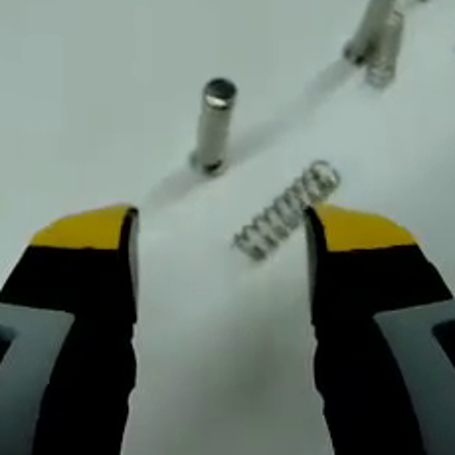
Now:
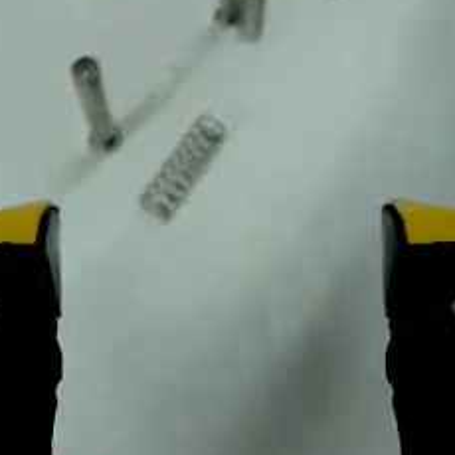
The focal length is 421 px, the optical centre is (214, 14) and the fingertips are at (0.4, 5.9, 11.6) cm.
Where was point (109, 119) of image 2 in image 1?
[223, 147]
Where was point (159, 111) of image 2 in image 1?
[271, 145]
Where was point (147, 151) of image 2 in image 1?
[252, 187]
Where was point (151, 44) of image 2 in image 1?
[274, 71]
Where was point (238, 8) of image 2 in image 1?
[371, 50]
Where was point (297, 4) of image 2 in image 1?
[427, 57]
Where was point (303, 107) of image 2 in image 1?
[418, 170]
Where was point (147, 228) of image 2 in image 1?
[238, 268]
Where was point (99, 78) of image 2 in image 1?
[231, 106]
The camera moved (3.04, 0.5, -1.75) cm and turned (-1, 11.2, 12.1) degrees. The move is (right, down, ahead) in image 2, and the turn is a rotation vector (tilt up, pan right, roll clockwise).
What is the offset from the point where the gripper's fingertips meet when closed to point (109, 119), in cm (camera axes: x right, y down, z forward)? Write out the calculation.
Match in image 1: (223, 147)
Lens distortion: too large to triangulate
Depth by eye ≈ 17.9 cm
Right of the camera ≈ -4.6 cm
Down from the camera ≈ 4.7 cm
From the fingertips = (right, down, depth) - fingertips = (-4.6, 4.7, 17.9) - (0.4, 5.9, 11.6) = (-5.0, -1.2, 6.3) cm
Between the fingers? no
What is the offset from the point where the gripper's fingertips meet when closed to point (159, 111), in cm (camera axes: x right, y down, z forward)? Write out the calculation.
Match in image 1: (271, 145)
Lens distortion: too large to triangulate
Depth by eye ≈ 21.0 cm
Right of the camera ≈ -2.8 cm
Down from the camera ≈ 5.0 cm
From the fingertips = (right, down, depth) - fingertips = (-2.8, 5.0, 21.0) - (0.4, 5.9, 11.6) = (-3.2, -0.9, 9.4) cm
Between the fingers? no
